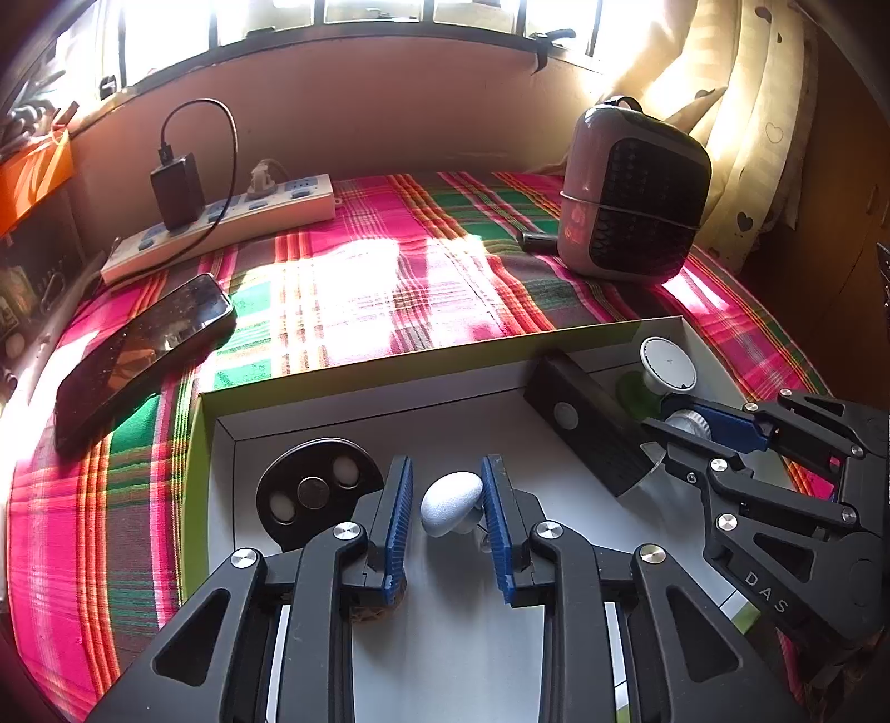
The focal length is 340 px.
Which side of the silver egg-shaped knob is the midpoint between the silver egg-shaped knob and the black charger, left or right?
=> left
Reading across the image the way English is read, which one comes earlier, the black round disc or the silver egg-shaped knob?
=> the black round disc
If the arm drove the camera straight at either of the black bar or the black charger at the same speed, which would leave more time to stop before impact?
=> the black charger
Moving the black bar away from the photo's centre by pulling: which side is the puller on, left or right?
=> right
Viewed in portrait after a clockwise quarter-turn, does the black charger lie toward the bottom or top?
=> top
Would `dist(the black charger) < dist(the black round disc)` evaluate to true, with dist measured from the camera?
=> no
